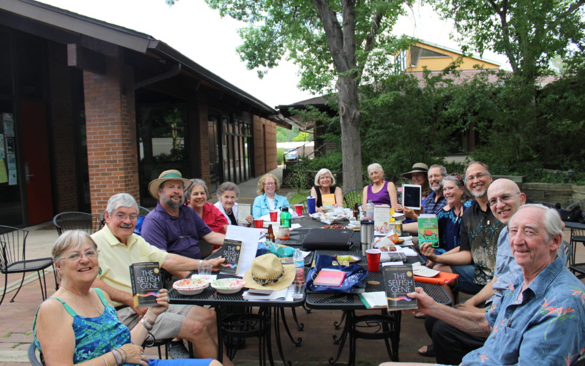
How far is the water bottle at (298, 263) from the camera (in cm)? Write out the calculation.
Endpoints: (298, 248), (299, 280)
True span ~ 20.2 cm
Apparent span = sqrt((299 - 298)**2 + (280 - 248)**2) = 32 px
Focal length ~ 400 px
Depth = focal length * true span / apparent span = 400 * 20.2 / 32 = 252.5 cm
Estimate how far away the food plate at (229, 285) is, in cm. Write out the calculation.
Endpoints: (210, 285), (244, 285)
True span ~ 20.6 cm
Apparent span = 244 - 210 = 34 px
Depth = focal length * true span / apparent span = 400 * 20.6 / 34 = 242.4 cm
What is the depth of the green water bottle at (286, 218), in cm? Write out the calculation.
Endpoints: (285, 206), (285, 227)
True span ~ 19.3 cm
Apparent span = 227 - 206 = 21 px
Depth = focal length * true span / apparent span = 400 * 19.3 / 21 = 367.6 cm
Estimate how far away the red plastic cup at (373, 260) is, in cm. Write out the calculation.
Endpoints: (373, 248), (373, 272)
True span ~ 15.7 cm
Apparent span = 272 - 248 = 24 px
Depth = focal length * true span / apparent span = 400 * 15.7 / 24 = 261.7 cm
